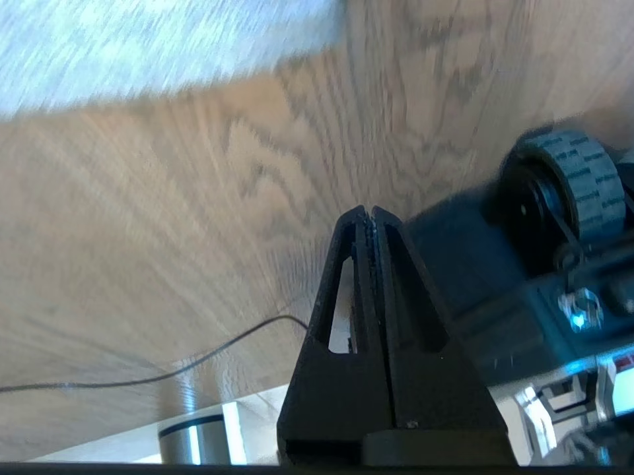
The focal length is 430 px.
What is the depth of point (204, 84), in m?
0.283
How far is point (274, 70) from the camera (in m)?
0.314
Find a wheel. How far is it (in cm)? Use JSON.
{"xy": [564, 154], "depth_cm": 42.7}
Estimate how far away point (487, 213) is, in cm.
52.9
